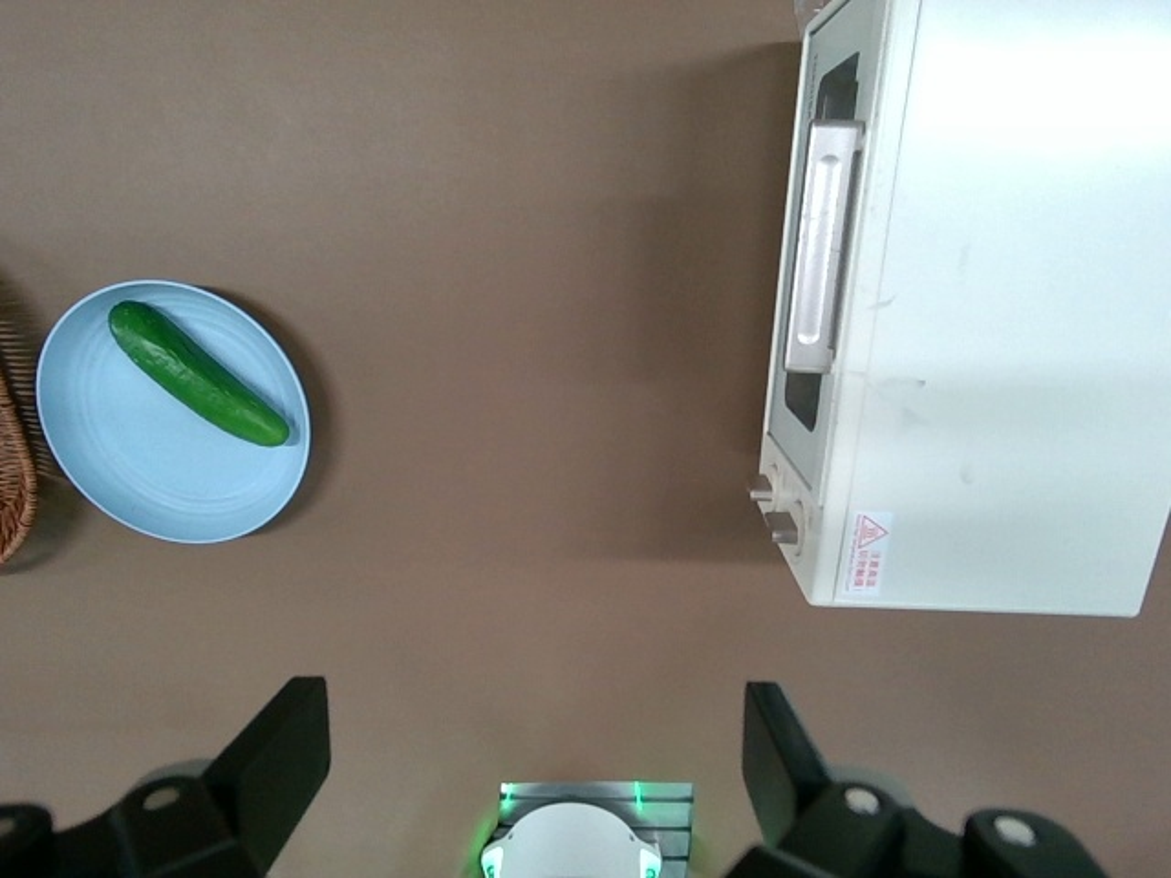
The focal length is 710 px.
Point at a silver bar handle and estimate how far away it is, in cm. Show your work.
Position in the image: (835, 141)
Opposite edges: (803, 373), (837, 121)
Apparent span = √((837 − 803)² + (373 − 121)²) = 254 px
True span ≈ 13.4 cm
Depth = focal length × true span / apparent span = 710 × 13.4 / 254 = 37.5 cm
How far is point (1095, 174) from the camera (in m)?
0.352
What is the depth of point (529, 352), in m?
0.587
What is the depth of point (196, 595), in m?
0.655
